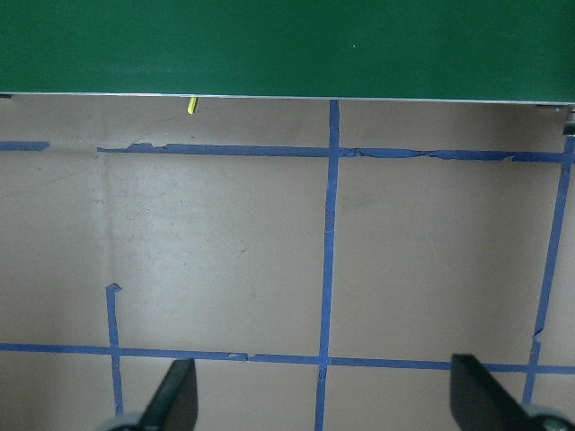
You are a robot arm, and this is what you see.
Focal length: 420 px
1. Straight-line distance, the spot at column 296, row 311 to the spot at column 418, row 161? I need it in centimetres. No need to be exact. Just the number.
21
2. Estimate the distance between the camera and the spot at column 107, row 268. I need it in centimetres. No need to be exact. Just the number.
47
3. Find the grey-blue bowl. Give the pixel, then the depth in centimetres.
not in this picture
